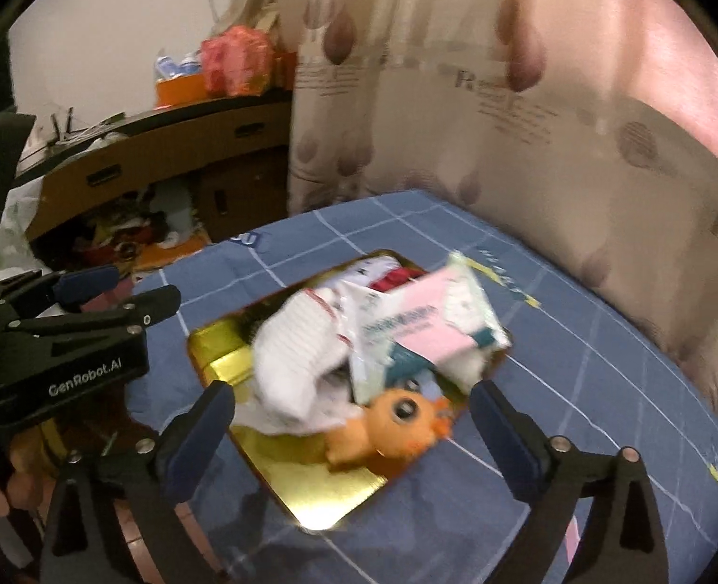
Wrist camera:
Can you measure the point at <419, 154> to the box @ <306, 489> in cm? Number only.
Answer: 62.1
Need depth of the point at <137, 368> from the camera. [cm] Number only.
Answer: 8.9
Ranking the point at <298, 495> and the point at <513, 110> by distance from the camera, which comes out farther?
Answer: point at <513, 110>
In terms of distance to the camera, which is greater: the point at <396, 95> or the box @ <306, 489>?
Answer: point at <396, 95>
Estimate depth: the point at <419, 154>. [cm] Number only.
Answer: 57.7
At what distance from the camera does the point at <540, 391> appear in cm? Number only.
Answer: 24.7
